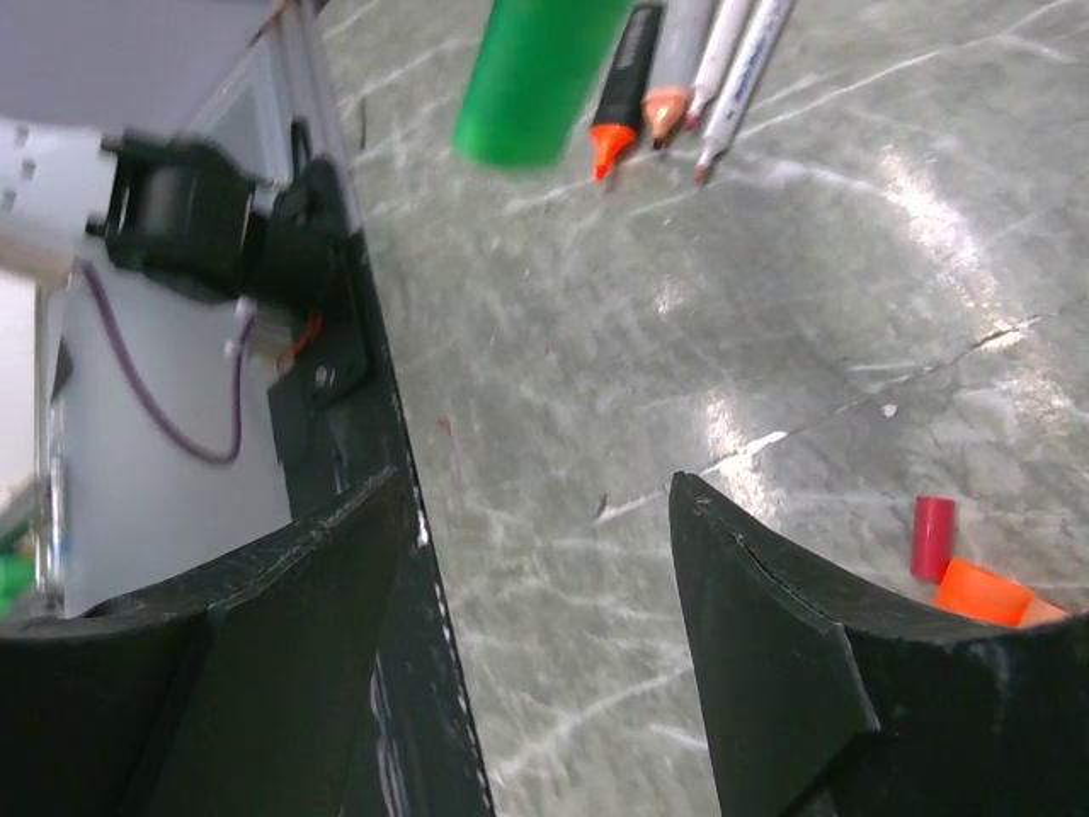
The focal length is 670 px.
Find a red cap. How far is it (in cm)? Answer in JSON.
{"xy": [931, 540], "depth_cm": 24.4}
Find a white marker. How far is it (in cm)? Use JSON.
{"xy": [761, 43], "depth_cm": 31.6}
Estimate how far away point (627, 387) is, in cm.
33.9
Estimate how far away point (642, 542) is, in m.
0.320
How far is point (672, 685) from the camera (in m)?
0.301
